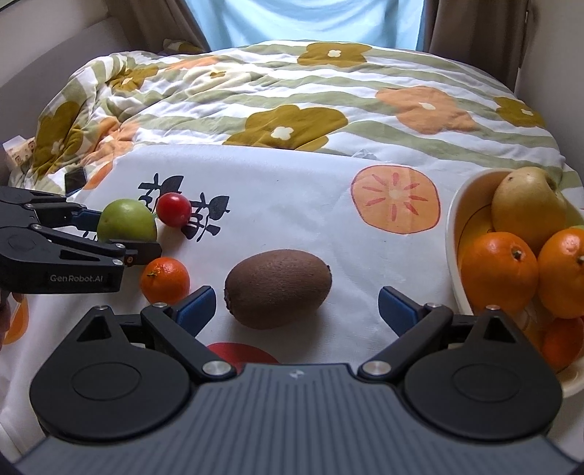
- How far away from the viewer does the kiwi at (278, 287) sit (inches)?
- 5.8 inches.
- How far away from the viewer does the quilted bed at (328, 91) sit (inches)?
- 27.9 inches.
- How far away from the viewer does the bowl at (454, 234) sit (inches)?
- 6.3 inches.
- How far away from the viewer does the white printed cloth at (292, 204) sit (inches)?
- 9.1 inches.
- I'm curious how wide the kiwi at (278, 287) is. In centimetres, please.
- 4.5 centimetres.
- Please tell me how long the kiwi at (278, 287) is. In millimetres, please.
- 66 millimetres.
